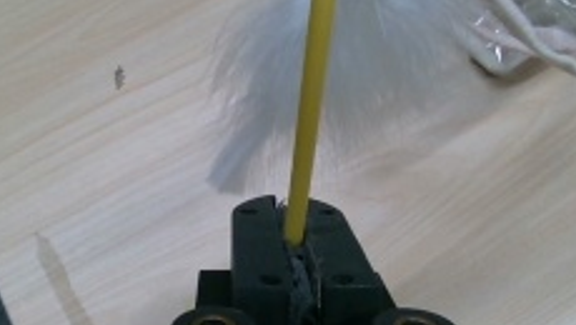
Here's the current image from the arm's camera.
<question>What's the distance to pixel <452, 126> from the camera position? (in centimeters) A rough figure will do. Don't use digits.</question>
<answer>Thirty-one centimetres</answer>
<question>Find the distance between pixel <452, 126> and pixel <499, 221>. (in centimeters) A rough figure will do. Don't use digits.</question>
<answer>Six centimetres</answer>
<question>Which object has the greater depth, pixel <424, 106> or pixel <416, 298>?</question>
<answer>Pixel <424, 106></answer>
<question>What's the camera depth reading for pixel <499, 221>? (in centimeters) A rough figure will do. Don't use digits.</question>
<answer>Twenty-eight centimetres</answer>
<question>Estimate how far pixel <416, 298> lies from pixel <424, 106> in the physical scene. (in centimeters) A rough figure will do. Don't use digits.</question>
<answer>Eleven centimetres</answer>
